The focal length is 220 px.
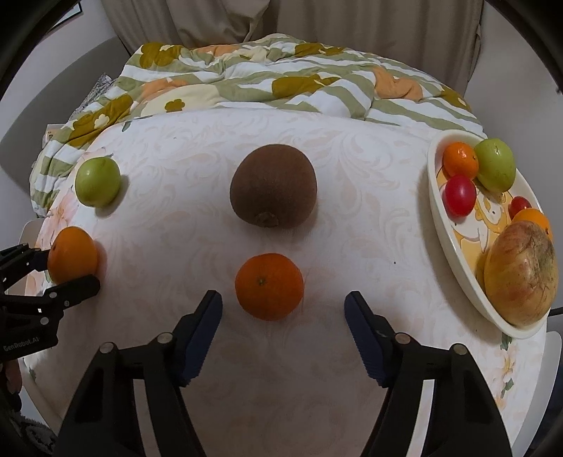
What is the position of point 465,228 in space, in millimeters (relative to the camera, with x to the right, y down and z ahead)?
(151, -10, 131)

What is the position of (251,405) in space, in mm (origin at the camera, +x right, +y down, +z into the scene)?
(-19, 98, 99)

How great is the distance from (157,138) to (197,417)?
0.271m

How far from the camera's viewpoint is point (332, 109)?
0.396m

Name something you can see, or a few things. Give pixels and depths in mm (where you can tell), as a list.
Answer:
- curtain (316, 21)
- oval plate (454, 246): 97 mm
- brown kiwi (273, 186): 115 mm
- floral striped blanket (281, 81): 500 mm

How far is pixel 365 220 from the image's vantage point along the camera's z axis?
0.144 meters

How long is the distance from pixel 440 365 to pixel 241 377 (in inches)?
4.11

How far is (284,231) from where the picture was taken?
5.66 inches

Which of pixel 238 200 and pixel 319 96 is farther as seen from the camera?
pixel 319 96

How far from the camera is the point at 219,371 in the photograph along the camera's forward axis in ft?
0.358

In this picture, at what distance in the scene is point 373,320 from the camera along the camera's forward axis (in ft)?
0.274

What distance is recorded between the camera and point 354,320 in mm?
99

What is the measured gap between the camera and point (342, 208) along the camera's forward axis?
0.488ft

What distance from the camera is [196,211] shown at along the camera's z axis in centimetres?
15.5

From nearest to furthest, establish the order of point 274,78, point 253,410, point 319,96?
1. point 253,410
2. point 319,96
3. point 274,78

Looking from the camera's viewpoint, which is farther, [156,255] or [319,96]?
[319,96]

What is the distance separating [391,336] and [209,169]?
17.6 cm

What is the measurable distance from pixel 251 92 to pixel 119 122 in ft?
1.832
